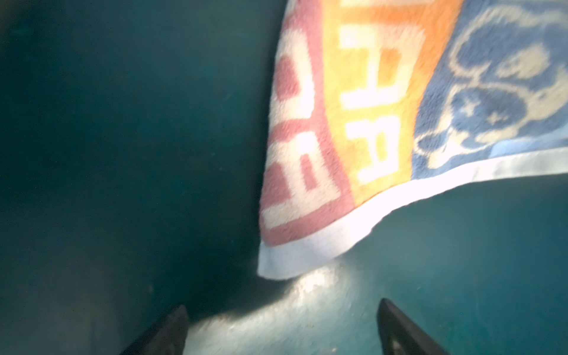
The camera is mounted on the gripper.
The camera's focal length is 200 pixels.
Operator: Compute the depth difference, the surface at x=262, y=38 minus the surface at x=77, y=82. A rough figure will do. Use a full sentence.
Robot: The difference in camera distance, the surface at x=262, y=38 minus the surface at x=77, y=82, is 0.02 m.
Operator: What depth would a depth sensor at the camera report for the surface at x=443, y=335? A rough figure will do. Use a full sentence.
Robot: The image puts the surface at x=443, y=335 at a depth of 0.16 m.
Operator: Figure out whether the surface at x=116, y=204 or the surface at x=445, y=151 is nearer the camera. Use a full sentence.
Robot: The surface at x=445, y=151 and the surface at x=116, y=204 differ in depth, and the closer of them is the surface at x=116, y=204.
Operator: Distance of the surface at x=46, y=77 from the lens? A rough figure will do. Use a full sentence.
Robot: The distance between the lens and the surface at x=46, y=77 is 0.08 m.
